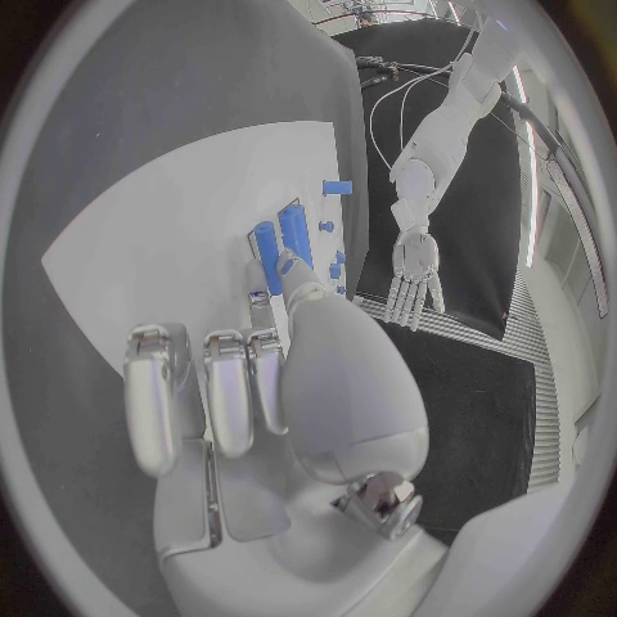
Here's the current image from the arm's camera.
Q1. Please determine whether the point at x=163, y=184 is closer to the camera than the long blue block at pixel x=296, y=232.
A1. yes

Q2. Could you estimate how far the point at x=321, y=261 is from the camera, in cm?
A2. The depth is 28.5 centimeters.

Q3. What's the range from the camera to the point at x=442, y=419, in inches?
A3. Maybe 24.4 inches.

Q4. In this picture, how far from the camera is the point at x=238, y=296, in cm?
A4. Its depth is about 14.4 centimeters.

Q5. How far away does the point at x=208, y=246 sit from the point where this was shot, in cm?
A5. 11.2 centimeters from the camera.

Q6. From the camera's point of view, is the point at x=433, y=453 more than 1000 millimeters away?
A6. no

